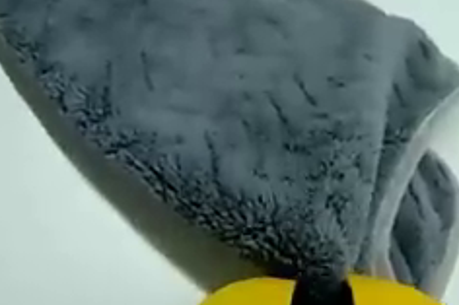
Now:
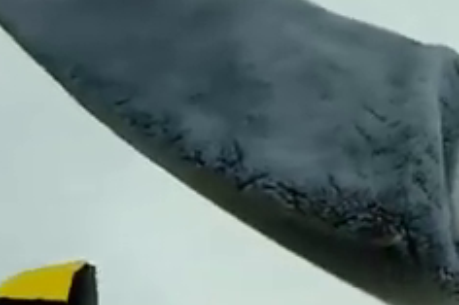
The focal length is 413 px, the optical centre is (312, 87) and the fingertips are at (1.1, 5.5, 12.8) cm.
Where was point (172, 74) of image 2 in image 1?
out of view
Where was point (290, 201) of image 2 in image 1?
[159, 192]
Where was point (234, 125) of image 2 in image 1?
[118, 65]
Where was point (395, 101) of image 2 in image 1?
[334, 81]
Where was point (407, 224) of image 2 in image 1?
[302, 267]
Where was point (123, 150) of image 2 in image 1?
out of view
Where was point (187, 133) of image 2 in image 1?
[57, 65]
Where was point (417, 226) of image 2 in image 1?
[316, 273]
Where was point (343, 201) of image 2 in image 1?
[223, 210]
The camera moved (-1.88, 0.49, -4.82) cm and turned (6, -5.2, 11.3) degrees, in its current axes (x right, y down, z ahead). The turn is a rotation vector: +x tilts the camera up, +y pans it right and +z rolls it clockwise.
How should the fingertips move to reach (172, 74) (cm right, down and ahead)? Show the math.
In image 1: out of view, so can't triangulate
Depth by eye ≈ 23.3 cm
Right of the camera ≈ -8.3 cm
Down from the camera ≈ -0.8 cm
From the fingertips = (right, down, depth) - fingertips = (-8.3, -0.8, 23.3) - (1.1, 5.5, 12.8) = (-9.4, -6.3, 10.5) cm
If I closed now, would that point be between the fingertips? no
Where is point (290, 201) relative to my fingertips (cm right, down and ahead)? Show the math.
In image 1: (159, 192)
Lens distortion: too large to triangulate
Depth by eye ≈ 16.5 cm
Right of the camera = (x - centre x) × depth / focal length = (290 - 312) × 16.5 / 413 = -0.9 cm
Down from the camera = (y - centre y) × depth / focal length = (201 - 87) × 16.5 / 413 = 4.6 cm
From the fingertips = (right, down, depth) - fingertips = (-0.9, 4.6, 16.5) - (1.1, 5.5, 12.8) = (-2.0, -0.9, 3.7) cm
If I closed now, would that point be between the fingertips? no
